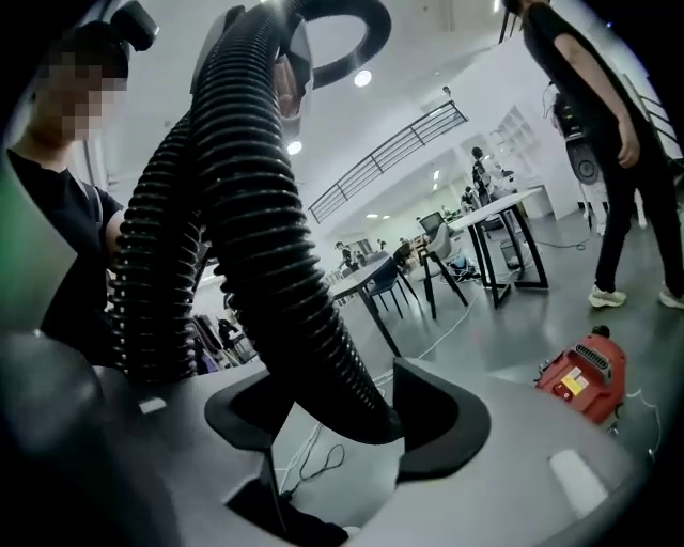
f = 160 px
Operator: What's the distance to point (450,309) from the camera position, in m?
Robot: 1.451 m
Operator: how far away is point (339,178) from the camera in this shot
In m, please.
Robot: 5.241 m
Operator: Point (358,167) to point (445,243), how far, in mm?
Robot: 4952 mm
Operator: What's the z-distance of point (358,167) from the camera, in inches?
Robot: 190.4 in
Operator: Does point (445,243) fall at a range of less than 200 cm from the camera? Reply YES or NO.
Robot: YES
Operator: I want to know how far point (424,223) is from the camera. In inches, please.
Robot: 128.4 in
